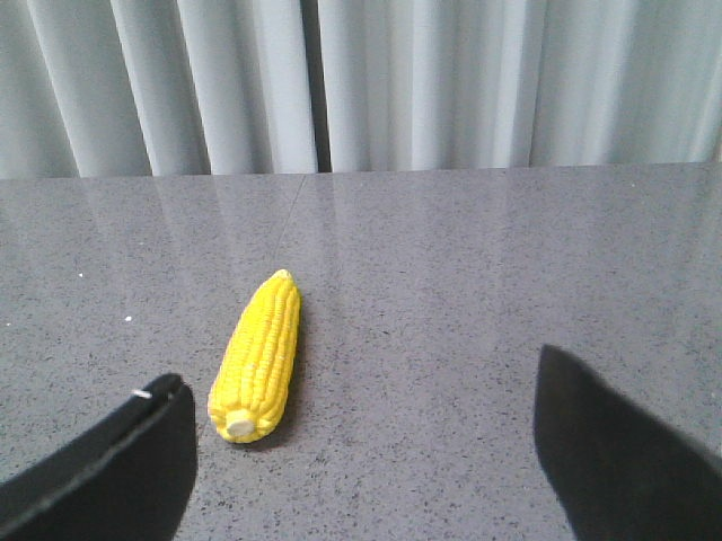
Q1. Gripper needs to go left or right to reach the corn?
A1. left

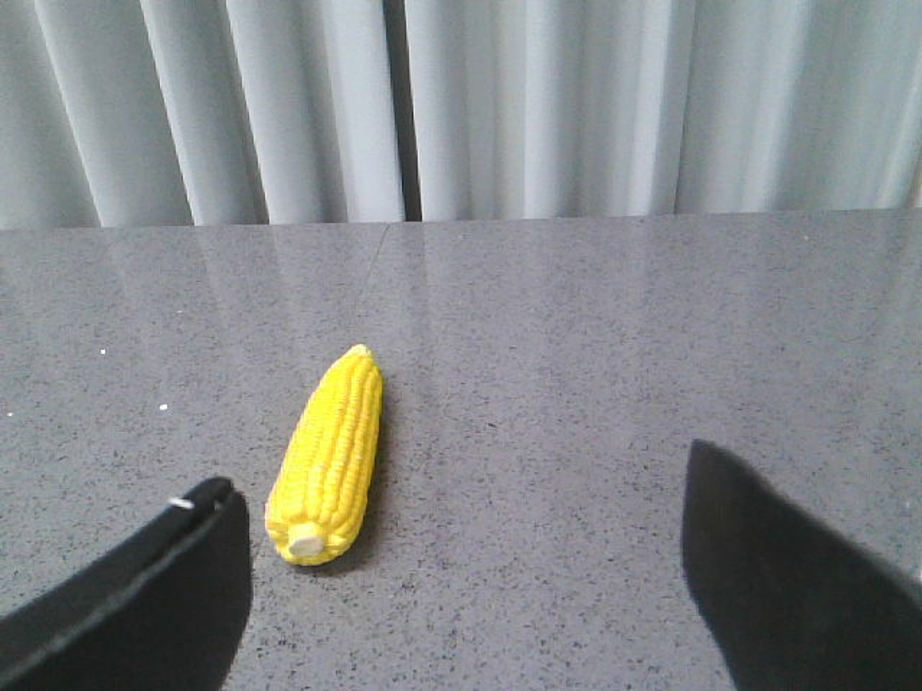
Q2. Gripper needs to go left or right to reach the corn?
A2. left

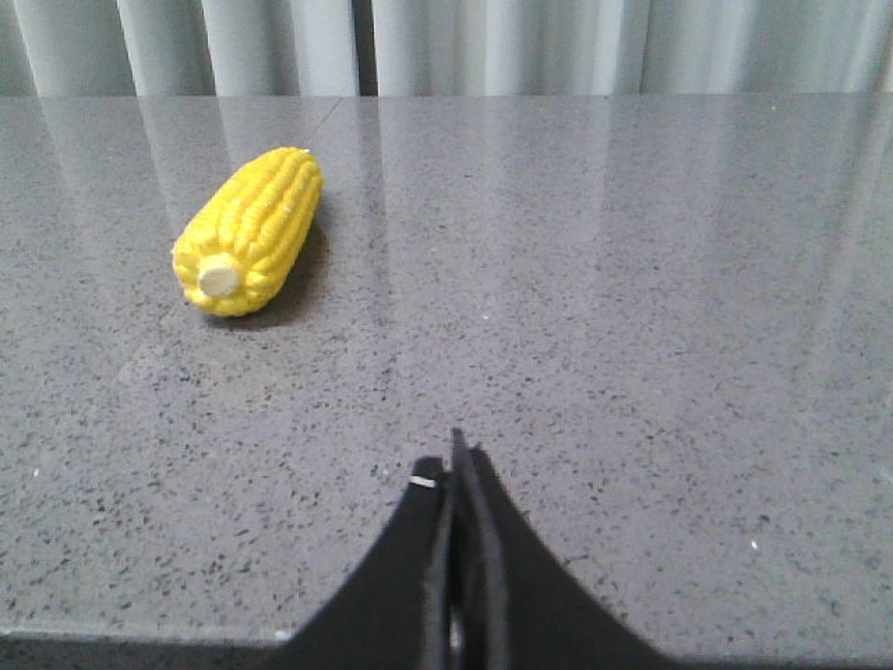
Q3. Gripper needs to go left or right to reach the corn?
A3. left

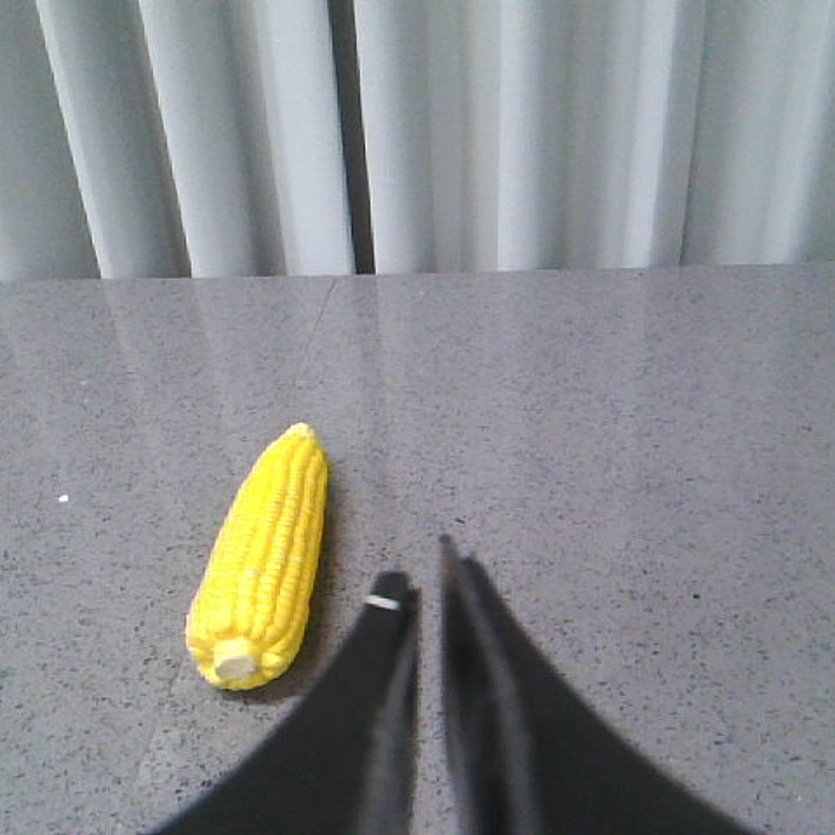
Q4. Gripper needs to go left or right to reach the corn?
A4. left

